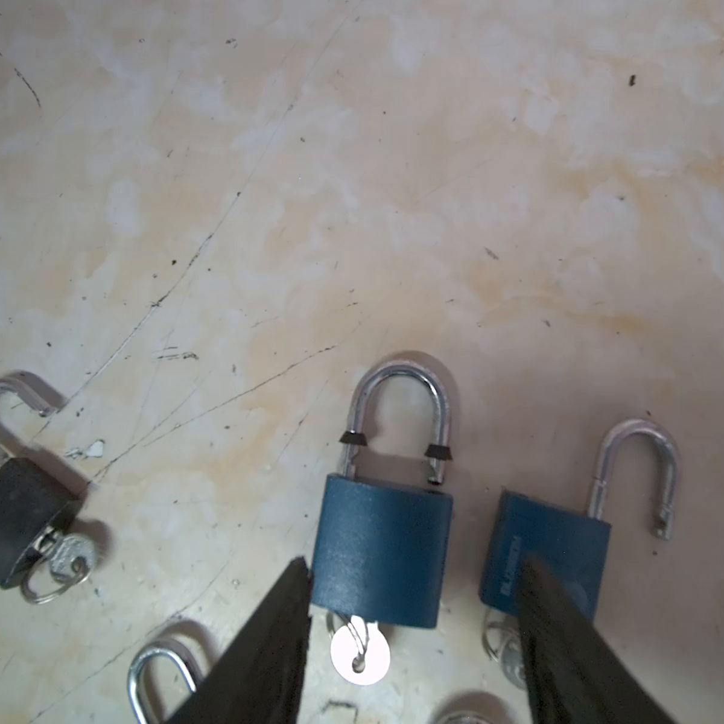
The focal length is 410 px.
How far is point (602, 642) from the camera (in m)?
0.063
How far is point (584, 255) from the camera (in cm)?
16.2
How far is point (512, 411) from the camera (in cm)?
15.3
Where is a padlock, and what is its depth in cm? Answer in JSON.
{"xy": [384, 523], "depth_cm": 12.8}
